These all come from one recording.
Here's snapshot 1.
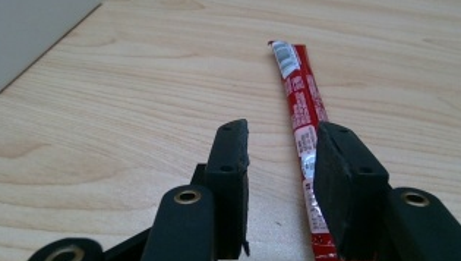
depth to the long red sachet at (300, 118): 168 mm.
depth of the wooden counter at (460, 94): 186 mm.
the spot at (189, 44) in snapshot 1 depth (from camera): 234 mm.
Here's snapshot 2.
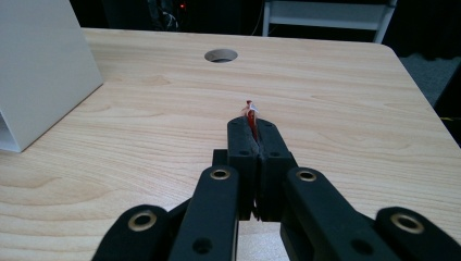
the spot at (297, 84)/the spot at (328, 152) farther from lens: The spot at (297, 84).
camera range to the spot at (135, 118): 247 mm.
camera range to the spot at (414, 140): 212 mm.
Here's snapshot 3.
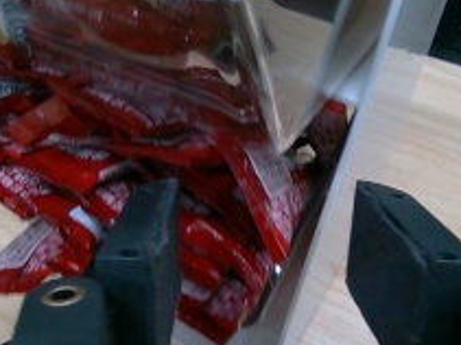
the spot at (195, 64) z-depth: 89 mm.
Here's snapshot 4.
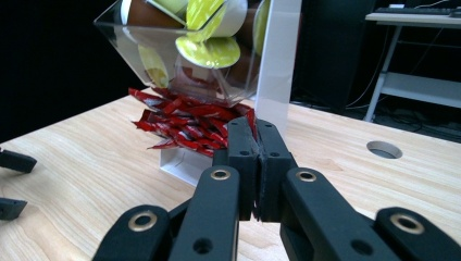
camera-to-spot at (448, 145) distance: 381 mm.
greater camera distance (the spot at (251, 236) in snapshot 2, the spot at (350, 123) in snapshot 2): The spot at (350, 123) in snapshot 2.
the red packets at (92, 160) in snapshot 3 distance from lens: 141 mm.
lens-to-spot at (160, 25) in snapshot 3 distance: 81 mm.
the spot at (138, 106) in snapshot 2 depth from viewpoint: 263 mm.
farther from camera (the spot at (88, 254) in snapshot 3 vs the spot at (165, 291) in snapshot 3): The spot at (88, 254) in snapshot 3.
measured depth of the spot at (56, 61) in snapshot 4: 886 mm.
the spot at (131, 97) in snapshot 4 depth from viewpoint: 576 mm.
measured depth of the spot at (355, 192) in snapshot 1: 71 mm.
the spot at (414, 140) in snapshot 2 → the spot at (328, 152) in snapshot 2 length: 83 mm.
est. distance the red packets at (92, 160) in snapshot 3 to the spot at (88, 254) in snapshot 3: 29 mm.
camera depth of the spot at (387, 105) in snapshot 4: 1920 mm.
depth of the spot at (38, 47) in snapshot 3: 119 mm.
